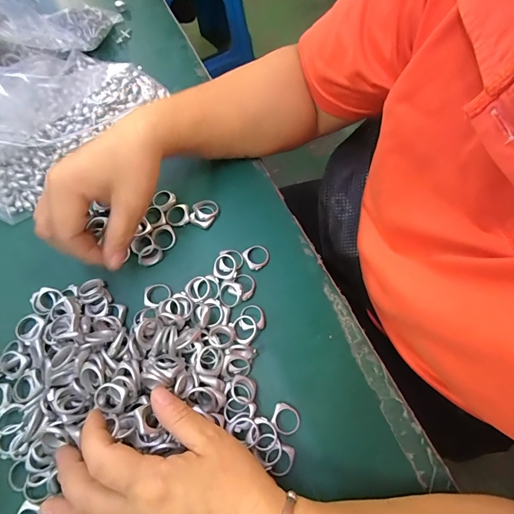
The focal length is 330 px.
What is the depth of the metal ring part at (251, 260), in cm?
30.0
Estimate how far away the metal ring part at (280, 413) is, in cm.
25.1
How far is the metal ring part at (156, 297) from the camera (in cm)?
29.0
